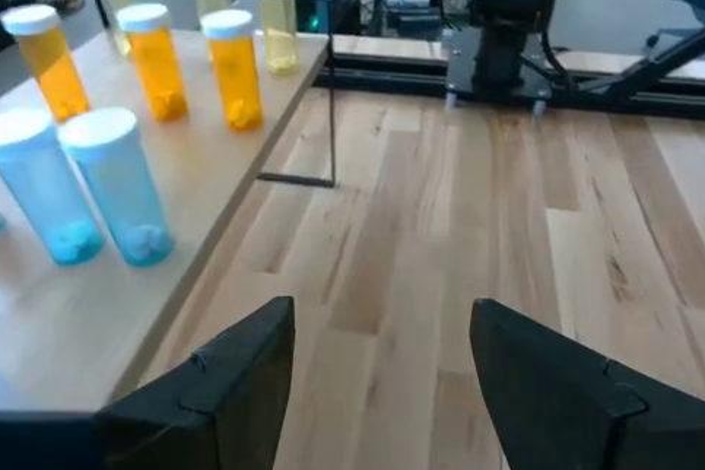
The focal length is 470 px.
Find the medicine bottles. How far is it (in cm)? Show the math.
Location: (78, 190)
Endpoints: (0, 114), (98, 252)
Span in the image = sqrt((98 - 0)^2 + (252 - 114)^2) = 169 px
True span: about 6.4 cm
Distance from the camera = focal length * true span / span in the image = 470 * 6.4 / 169 = 17.8 cm
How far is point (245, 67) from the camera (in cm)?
25.7
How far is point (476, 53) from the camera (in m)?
0.64
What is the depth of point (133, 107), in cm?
30.1
